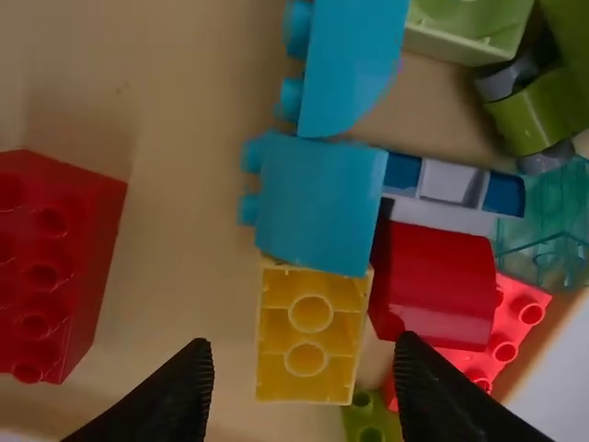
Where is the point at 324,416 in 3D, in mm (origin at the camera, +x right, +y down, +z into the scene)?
(9, 81, 150)

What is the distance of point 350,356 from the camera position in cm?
11.5

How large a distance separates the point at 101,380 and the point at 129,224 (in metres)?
0.067

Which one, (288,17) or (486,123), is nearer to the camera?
(288,17)

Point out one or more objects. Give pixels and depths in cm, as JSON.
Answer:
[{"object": "curved blue plastic block", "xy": [317, 203], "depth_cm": 9.1}, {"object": "yellow plastic block", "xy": [308, 346], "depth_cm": 11.6}]

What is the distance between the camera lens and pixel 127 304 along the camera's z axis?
5.12 inches

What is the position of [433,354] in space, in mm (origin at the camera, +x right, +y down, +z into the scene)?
(29, 28, 78)

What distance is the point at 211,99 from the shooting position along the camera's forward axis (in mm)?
111

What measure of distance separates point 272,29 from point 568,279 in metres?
0.130

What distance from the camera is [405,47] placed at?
0.104 meters

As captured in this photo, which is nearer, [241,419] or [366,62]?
[366,62]

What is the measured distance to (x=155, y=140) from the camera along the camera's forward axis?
0.114 meters

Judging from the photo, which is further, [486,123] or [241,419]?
[241,419]

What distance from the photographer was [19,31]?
10.3 cm

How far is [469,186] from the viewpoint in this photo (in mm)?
111

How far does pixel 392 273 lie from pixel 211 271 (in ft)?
0.208

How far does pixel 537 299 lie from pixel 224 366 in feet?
0.387

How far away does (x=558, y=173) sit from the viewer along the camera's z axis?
0.379ft
